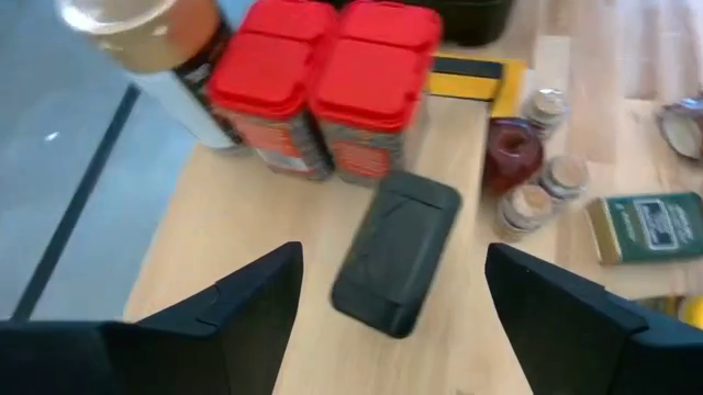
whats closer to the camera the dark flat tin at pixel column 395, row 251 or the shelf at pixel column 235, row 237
dark flat tin
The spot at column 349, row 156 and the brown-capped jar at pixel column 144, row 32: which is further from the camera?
spot at column 349, row 156
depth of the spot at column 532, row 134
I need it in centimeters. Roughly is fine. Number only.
31
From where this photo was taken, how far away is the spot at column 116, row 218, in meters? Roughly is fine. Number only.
1.31
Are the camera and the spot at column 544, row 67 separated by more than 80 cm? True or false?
False.
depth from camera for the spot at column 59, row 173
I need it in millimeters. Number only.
1411
